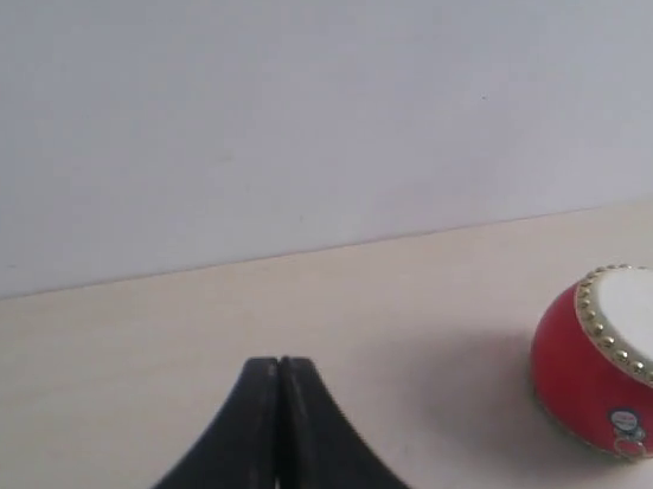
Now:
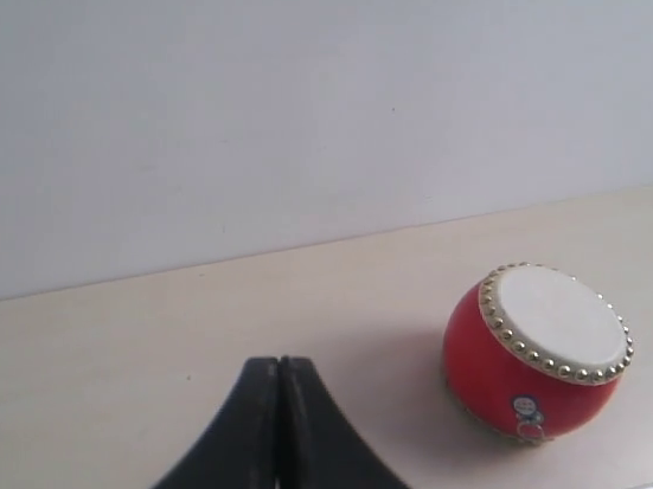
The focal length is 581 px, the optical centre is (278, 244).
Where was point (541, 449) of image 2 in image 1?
[639, 467]
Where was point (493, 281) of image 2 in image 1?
[591, 283]
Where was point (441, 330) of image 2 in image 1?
[530, 335]
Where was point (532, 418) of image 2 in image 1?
[632, 434]
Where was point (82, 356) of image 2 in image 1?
[158, 347]
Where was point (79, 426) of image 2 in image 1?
[155, 416]
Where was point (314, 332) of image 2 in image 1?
[390, 331]
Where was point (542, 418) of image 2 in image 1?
[643, 434]
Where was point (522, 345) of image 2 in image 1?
[624, 354]
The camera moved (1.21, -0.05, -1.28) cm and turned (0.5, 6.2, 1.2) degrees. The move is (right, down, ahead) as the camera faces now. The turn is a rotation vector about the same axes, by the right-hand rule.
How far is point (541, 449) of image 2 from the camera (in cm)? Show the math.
Match in image 1: (639, 467)
Lens distortion: small
Without the rotation = (639, 467) rotated by (-0.5, -6.2, -1.2) degrees = (562, 453)
Shift in x = 562 - 541 = 21 px
Pixels from centre = 562 - 278 = 284 px
Depth = (focal length * move right - pixels from centre * move ahead) / shift = (581 * 1.21 - 284 * (-1.28)) / 21 = (703.01 - (-363.52)) / 21 = 1066.53 / 21 = 50.8 cm
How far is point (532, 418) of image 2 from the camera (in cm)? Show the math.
Match in image 1: (632, 434)
Lens distortion: small
Without the rotation = (632, 434) rotated by (-0.5, -6.2, -1.2) degrees = (555, 422)
Shift in x = 555 - 532 = 23 px
Pixels from centre = 555 - 278 = 277 px
Depth = (focal length * move right - pixels from centre * move ahead) / shift = (581 * 1.21 - 277 * (-1.28)) / 23 = (703.01 - (-354.56)) / 23 = 1057.57 / 23 = 46.0 cm
